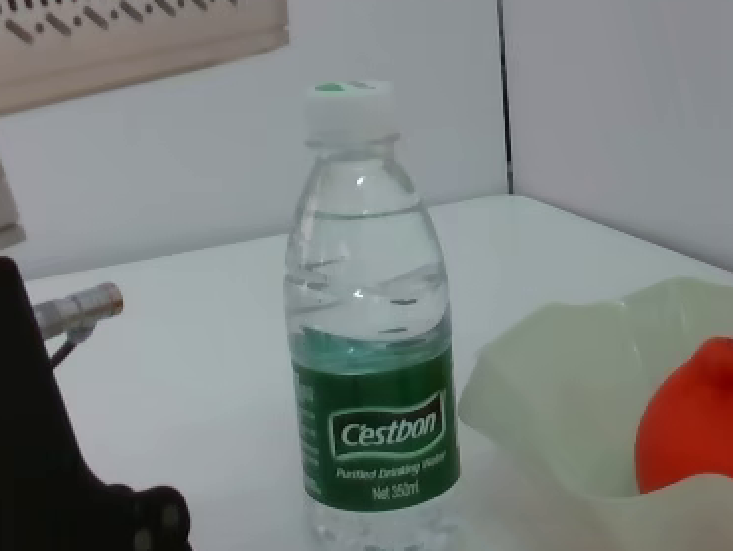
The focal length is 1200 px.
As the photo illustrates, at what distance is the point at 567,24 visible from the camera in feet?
2.907

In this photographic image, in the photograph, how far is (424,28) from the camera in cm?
94.7

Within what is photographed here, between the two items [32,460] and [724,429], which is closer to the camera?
[32,460]

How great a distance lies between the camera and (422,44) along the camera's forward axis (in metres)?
0.950

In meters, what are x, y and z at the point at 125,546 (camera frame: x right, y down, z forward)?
(-0.056, 0.063, 0.293)

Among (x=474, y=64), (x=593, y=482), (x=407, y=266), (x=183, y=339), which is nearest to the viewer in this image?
(x=407, y=266)

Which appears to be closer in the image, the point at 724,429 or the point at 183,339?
the point at 724,429

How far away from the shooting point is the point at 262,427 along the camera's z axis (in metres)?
0.591

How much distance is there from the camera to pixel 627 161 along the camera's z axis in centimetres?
85.5

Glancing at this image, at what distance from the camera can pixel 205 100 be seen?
900mm

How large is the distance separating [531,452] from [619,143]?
47.6 cm

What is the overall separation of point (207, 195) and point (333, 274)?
51.5 centimetres

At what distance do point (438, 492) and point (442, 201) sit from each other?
57.1 cm

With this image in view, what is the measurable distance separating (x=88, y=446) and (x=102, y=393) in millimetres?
69

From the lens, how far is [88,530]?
0.926ft

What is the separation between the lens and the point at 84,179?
0.884 metres

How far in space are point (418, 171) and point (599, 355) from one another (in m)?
0.462

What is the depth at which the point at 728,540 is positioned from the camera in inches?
15.20

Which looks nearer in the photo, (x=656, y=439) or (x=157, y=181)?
(x=656, y=439)

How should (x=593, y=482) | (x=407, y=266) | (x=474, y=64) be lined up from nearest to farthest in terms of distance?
(x=407, y=266) → (x=593, y=482) → (x=474, y=64)

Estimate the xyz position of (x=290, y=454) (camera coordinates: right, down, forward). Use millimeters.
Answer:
(-34, 82, 559)

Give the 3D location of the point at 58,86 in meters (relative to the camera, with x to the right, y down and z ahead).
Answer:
(-0.059, -0.037, 0.238)

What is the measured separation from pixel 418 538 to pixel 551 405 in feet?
0.316
